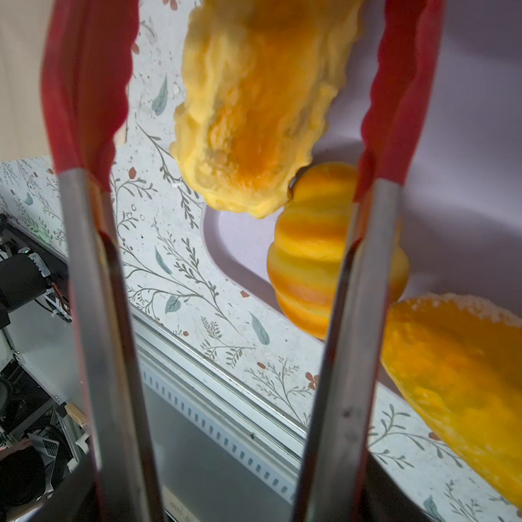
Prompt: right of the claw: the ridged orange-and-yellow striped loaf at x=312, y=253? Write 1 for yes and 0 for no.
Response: 1

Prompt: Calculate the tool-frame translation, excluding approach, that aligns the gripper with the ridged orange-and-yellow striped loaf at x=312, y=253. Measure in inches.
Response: It's 1.5 in right and 1.1 in up in the gripper's frame.

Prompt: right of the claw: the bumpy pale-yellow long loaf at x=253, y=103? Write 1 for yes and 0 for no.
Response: 1

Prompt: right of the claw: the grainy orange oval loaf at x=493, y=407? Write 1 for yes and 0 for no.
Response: 1

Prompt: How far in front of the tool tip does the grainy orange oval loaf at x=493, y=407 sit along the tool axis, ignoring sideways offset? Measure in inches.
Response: Around 0.3 in to go.

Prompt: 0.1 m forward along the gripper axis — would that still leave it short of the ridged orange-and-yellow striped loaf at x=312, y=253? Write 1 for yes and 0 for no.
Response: 0

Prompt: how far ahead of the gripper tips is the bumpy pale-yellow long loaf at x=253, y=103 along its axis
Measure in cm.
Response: 6.9 cm forward.

